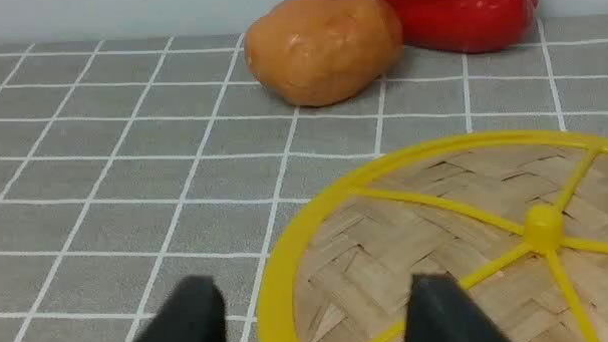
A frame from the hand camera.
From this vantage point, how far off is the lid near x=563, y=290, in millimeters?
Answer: Close to 331 millimeters.
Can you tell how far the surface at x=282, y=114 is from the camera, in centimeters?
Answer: Estimated at 50.1 centimeters.
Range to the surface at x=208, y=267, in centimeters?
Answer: About 40.4 centimeters from the camera.
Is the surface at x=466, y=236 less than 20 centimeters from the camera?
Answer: Nope.
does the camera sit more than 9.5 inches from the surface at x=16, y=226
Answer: Yep.
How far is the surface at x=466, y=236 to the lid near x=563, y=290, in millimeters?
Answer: Estimated: 44 millimeters.
